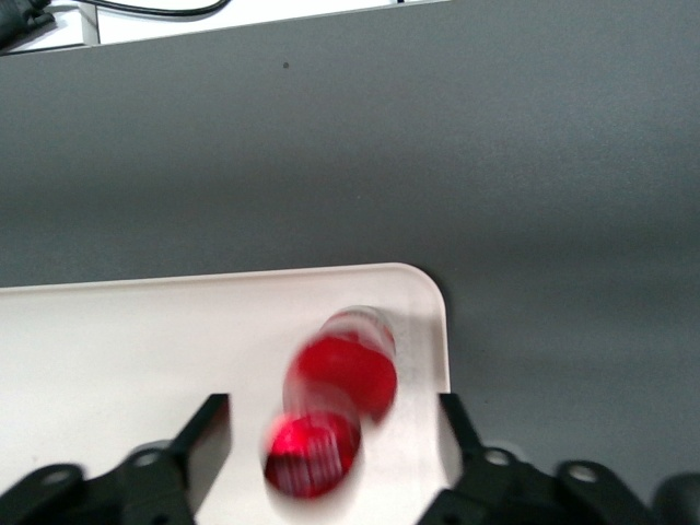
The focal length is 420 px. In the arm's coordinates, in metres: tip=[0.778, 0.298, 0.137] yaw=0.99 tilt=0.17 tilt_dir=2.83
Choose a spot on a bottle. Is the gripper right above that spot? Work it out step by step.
Bottle: at (341, 374)
Going straight down, the gripper lands at: (328, 407)
Gap right in the picture ≈ 0.004 m
Gap up in the picture ≈ 0.010 m
Picture right, in the arm's axes = (cos(yaw), sin(yaw)) = (cos(0.99), sin(0.99)) = (0.549, 0.836)
Picture up, in the arm's axes = (-sin(yaw), cos(yaw)) = (-0.836, 0.549)
Move = gap right * picture right + gap up * picture up = 0.004 * (0.549, 0.836) + 0.010 * (-0.836, 0.549) = (-0.006, 0.009) m
New position = tip + move = (0.778, 0.298) + (-0.006, 0.009) = (0.772, 0.307) m
Length of the move = sqrt((-0.006)^2 + 0.009^2) = 0.011 m
Lined up (within 0.02 m)? 0.011 < 0.02, so yes
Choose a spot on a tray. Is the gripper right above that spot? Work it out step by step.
Tray: at (111, 363)
Going straight down, the gripper lands at: (328, 407)
Gap right in the picture ≈ -0.174 m
Gap up in the picture ≈ -0.010 m, after correcting for the viewing angle (in raw pixels, the point is above the landing spot)
Picture right, in the arm's axes = (cos(yaw), sin(yaw)) = (cos(0.99), sin(0.99)) = (0.549, 0.836)
Picture up, in the arm's axes = (-sin(yaw), cos(yaw)) = (-0.836, 0.549)
Move = gap right * picture right + gap up * picture up = -0.174 * (0.549, 0.836) + (-0.010) * (-0.836, 0.549) = (-0.087, -0.151) m
New position = tip + move = (0.778, 0.298) + (-0.087, -0.151) = (0.691, 0.147) m
Length of the move = sqrt((-0.087)^2 + (-0.151)^2) = 0.174 m
Lined up (within 0.02 m)? 0.174 >= 0.02, so no
